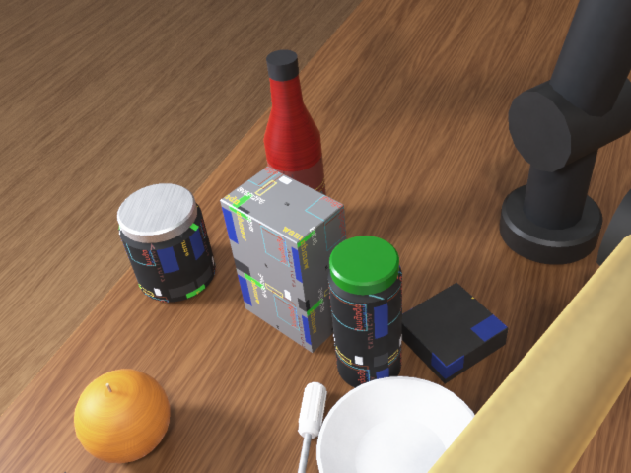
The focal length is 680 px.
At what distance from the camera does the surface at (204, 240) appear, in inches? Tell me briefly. The surface at (204, 240) is at a depth of 28.8 in.
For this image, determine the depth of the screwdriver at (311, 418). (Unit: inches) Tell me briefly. The depth of the screwdriver at (311, 418) is 24.1 in.
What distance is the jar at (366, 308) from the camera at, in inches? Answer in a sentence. From the viewpoint of this photo, the jar at (366, 308) is 22.1 in away.
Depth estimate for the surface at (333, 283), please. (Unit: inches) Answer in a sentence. Looking through the camera, the surface at (333, 283) is about 22.5 in away.
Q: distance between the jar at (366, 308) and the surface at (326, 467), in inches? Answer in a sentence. The segment joining the jar at (366, 308) and the surface at (326, 467) has a length of 5.5 in.
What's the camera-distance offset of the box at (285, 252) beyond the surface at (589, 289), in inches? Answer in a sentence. Relative to the surface at (589, 289), the box at (285, 252) is further back by 10.4 in.
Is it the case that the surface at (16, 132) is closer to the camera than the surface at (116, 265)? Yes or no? No.
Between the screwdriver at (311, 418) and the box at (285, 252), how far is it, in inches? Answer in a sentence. The vector from the box at (285, 252) to the screwdriver at (311, 418) has a length of 5.9 in.
